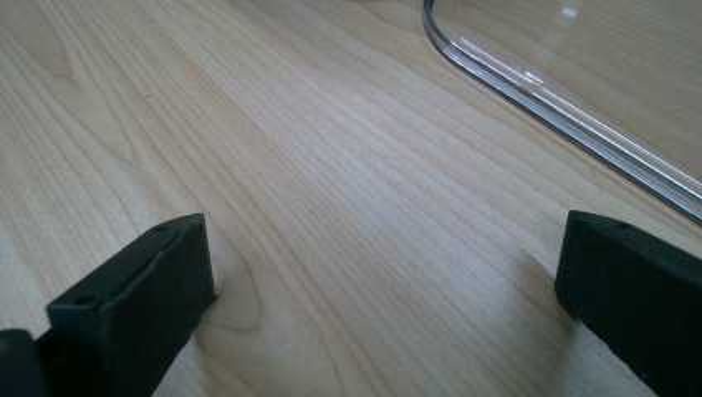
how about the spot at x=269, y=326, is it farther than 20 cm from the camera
no
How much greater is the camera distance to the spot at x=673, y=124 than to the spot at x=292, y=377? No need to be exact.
It's 3 cm farther away.
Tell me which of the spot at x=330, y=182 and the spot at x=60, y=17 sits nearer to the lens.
The spot at x=330, y=182 is closest.
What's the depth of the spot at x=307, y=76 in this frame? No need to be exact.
I'd estimate 13 cm.
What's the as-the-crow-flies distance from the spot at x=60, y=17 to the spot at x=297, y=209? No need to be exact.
Best guess: 14 cm.
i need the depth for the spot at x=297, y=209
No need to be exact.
11 cm or so.
